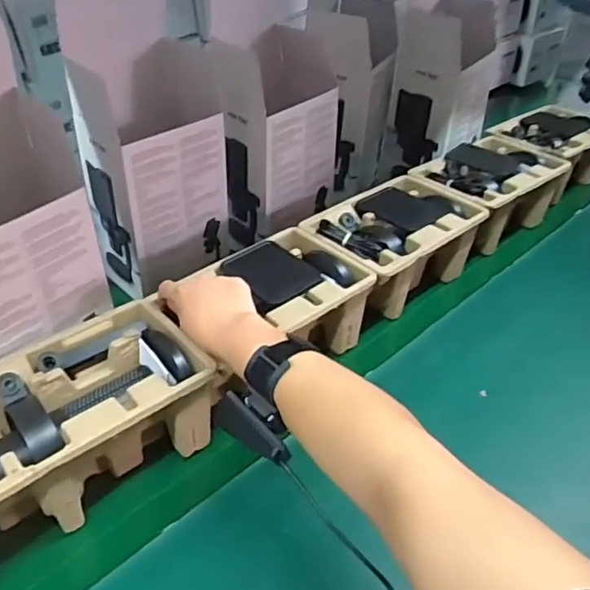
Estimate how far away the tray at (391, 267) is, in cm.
77.8
